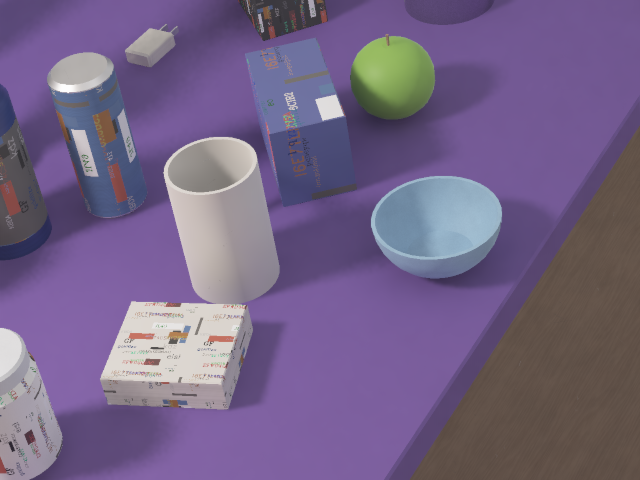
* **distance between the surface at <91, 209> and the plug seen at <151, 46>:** 23.4 cm
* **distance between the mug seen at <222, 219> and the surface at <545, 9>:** 46.0 cm
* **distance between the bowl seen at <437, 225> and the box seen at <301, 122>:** 13.4 cm
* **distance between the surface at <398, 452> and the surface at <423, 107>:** 39.5 cm
